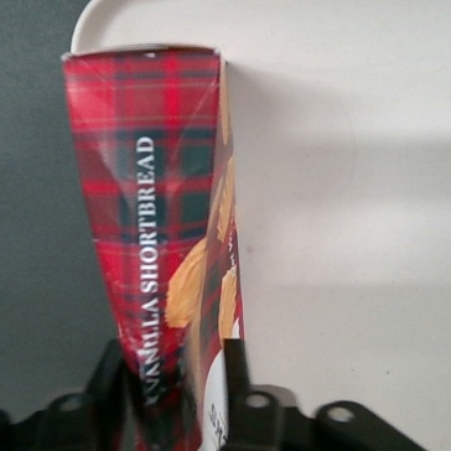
> How far is the red cookie box at [161, 239] from the end of the gripper fingers, in cm? Round it.
Approx. 6 centimeters
